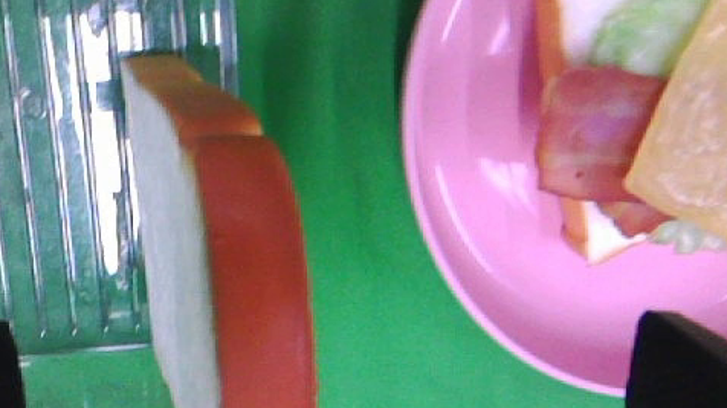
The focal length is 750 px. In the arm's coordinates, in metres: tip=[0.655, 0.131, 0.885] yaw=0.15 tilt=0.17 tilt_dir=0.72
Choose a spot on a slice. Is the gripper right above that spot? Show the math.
Slice: pixel (217, 208)
Where the gripper would land: (307, 309)
Error right in the image ≈ -0.016 m
Error up in the image ≈ 0.019 m
Image right, in the arm's axes = (cos(yaw), sin(yaw)) = (cos(0.15), sin(0.15)) = (0.989, 0.149)
Image up, in the arm's axes = (-sin(yaw), cos(yaw)) = (-0.149, 0.989)
Move = error right × image right + error up × image up = -0.016 × (0.989, 0.149) + 0.019 × (-0.149, 0.989) = (-0.019, 0.016) m
Goal = tip + move = (0.655, 0.131) + (-0.019, 0.016) = (0.636, 0.147) m
Length of the move = √((-0.019)² + 0.016²) = 0.025 m
Lined up (within 0.02 m)? 0.025 ≥ 0.02, so no
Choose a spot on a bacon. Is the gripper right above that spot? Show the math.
Bacon: pixel (597, 109)
Where the gripper would land: (307, 309)
Error right in the image ≈ 0.110 m
Error up in the image ≈ 0.018 m
Image right, in the arm's axes = (cos(yaw), sin(yaw)) = (cos(0.15), sin(0.15)) = (0.989, 0.149)
Image up, in the arm's axes = (-sin(yaw), cos(yaw)) = (-0.149, 0.989)
Move = error right × image right + error up × image up = 0.110 × (0.989, 0.149) + 0.018 × (-0.149, 0.989) = (0.106, 0.034) m
Goal = tip + move = (0.655, 0.131) + (0.106, 0.034) = (0.761, 0.165) m
Length of the move = √(0.106² + 0.034²) = 0.111 m
Lined up (within 0.02 m)? 0.111 ≥ 0.02, so no
